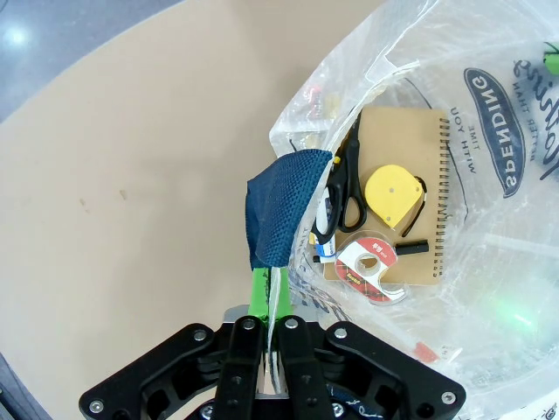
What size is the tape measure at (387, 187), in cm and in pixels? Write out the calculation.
Real size: about 4.0 cm
Edges: (372, 173), (410, 210)
Size in pixels = sqrt((410 - 372)^2 + (210 - 173)^2) = 53 px
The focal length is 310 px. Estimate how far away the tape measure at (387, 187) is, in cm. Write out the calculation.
Depth = focal length * real size / size in pixels = 310 * 4.0 / 53 = 23.4 cm
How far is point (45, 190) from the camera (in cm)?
32.8
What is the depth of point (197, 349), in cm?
10.0
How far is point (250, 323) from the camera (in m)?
0.114
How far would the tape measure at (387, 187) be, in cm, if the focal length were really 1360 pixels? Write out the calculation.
Depth = focal length * real size / size in pixels = 1360 * 4.0 / 53 = 102.6 cm
